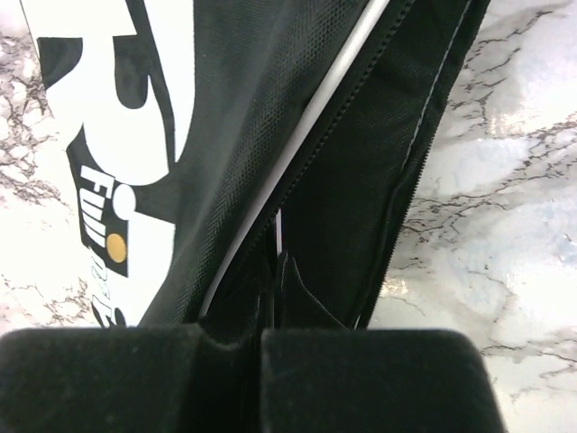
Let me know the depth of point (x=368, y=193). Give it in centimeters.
Close to 18.2 centimeters.
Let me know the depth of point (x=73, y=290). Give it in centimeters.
Close to 30.9 centimeters.
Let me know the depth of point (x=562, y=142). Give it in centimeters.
Close to 15.3 centimeters.
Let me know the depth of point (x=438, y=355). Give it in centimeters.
Close to 3.2 centimeters.
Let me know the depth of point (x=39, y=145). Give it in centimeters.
Close to 29.7 centimeters.
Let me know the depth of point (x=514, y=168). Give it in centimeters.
Close to 16.2 centimeters.
